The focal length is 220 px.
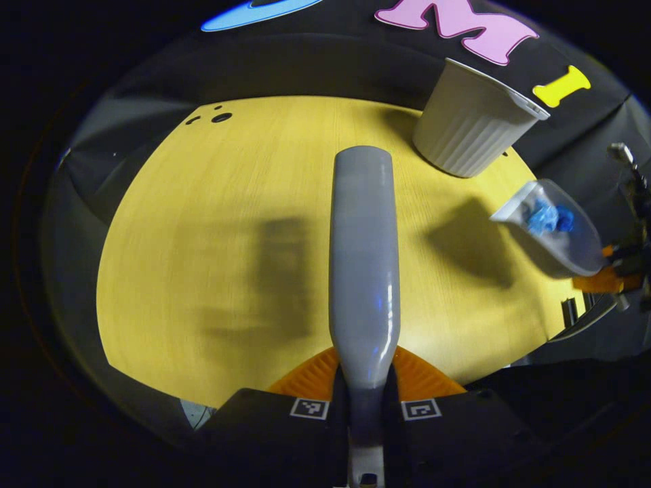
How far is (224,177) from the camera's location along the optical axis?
255mm

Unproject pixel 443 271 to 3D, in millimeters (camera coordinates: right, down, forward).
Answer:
(131, 35, 215)

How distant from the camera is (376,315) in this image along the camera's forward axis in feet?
0.289

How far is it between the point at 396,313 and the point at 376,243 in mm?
39

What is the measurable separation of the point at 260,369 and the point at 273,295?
0.083 metres

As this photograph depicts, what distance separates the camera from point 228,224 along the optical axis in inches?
8.93

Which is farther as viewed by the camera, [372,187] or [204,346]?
[204,346]

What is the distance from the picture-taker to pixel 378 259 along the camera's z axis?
0.098 meters

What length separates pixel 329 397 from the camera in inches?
2.83

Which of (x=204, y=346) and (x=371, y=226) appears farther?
(x=204, y=346)

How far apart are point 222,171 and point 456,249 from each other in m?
0.326

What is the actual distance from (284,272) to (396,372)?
14.6cm

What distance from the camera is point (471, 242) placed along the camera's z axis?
0.769 feet

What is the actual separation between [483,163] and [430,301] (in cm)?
26.2

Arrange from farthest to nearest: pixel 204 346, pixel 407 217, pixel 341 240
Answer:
1. pixel 407 217
2. pixel 204 346
3. pixel 341 240

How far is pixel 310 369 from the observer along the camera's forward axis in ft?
0.315

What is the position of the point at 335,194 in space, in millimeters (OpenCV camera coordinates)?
(5, -31, 116)

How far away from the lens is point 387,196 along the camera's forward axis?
112 mm

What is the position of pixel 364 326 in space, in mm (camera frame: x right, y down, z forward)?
(16, 41, 87)

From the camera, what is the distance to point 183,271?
201 mm

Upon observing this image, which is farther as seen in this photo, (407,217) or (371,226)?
(407,217)

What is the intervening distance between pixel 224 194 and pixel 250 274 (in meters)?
0.122

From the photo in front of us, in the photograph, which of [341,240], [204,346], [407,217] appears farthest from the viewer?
[407,217]
